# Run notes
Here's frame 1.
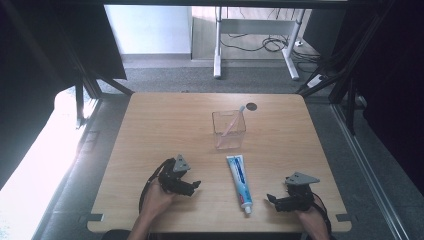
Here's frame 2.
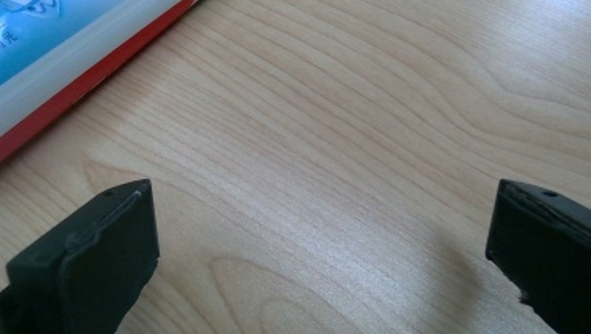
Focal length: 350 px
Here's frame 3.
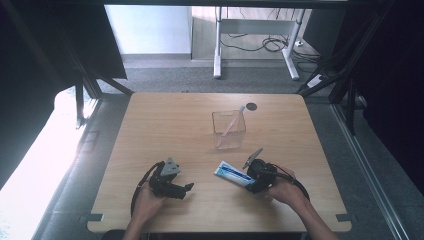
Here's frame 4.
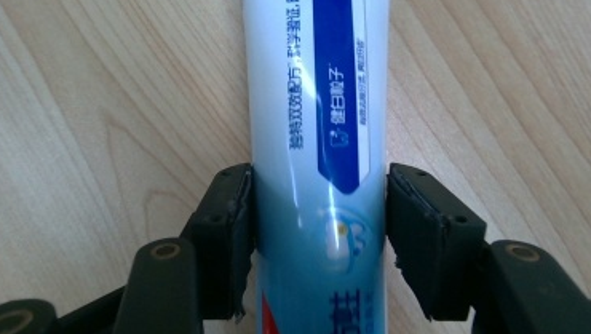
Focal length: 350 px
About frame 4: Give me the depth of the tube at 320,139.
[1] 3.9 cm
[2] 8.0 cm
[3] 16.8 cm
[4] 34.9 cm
2
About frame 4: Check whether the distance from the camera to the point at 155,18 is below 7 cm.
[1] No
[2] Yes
1
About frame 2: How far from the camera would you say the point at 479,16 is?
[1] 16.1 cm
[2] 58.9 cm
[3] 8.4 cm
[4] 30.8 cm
1
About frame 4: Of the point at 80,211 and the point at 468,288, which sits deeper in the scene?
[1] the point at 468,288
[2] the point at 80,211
2
